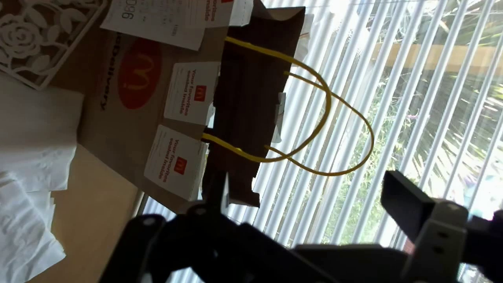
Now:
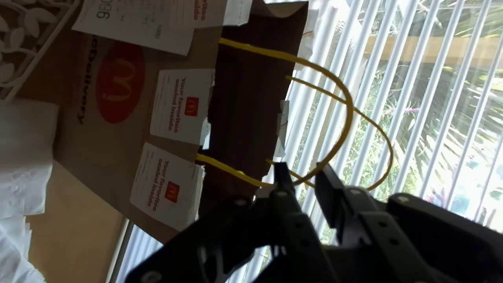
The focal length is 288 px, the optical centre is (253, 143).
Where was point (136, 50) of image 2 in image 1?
[155, 46]
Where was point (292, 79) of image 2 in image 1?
[290, 75]
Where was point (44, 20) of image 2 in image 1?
[76, 19]
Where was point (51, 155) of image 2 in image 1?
[75, 138]
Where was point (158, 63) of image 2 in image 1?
[173, 58]
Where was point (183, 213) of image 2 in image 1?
[189, 183]
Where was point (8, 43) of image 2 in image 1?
[46, 37]
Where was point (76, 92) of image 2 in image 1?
[99, 82]
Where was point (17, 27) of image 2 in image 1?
[54, 24]
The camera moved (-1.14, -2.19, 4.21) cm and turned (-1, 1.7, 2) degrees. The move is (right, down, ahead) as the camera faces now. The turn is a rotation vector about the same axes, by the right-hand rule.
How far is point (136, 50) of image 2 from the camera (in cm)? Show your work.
Match in image 1: (155, 46)
Lens distortion: small
Without the rotation = (155, 46) rotated by (1, -1.7, -2) degrees = (141, 43)
Parallax in y = 43 - 50 = -7 px, too small to triangulate
Depth ≈ 29.7 cm
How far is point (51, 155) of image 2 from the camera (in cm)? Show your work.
Match in image 1: (75, 138)
Lens distortion: small
Without the rotation = (75, 138) rotated by (1, -1.7, -2) degrees = (63, 139)
Parallax in y = 139 - 155 = -16 px
Pixels from centre = 139 - 143 = -4 px
Depth = (focal length · move down - pixels from centre · move ahead) / parallax = (288 · (-2.19) - (-4) · 4.21) / (-16) = (-630.72 - (-16.84)) / (-16) = -613.88 / (-16) = 38.4 cm
